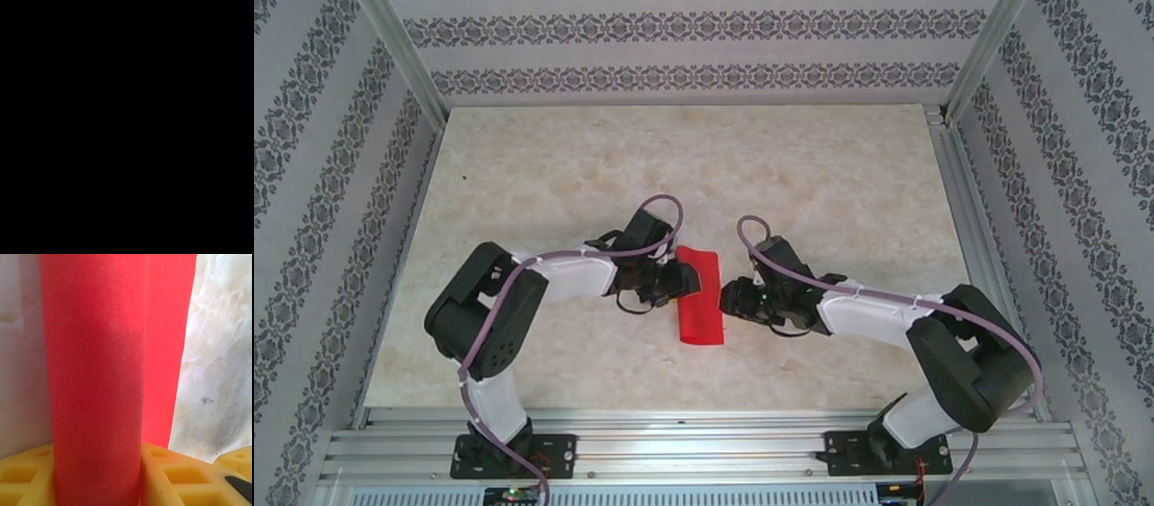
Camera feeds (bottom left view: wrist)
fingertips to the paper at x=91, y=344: 5.6 centimeters.
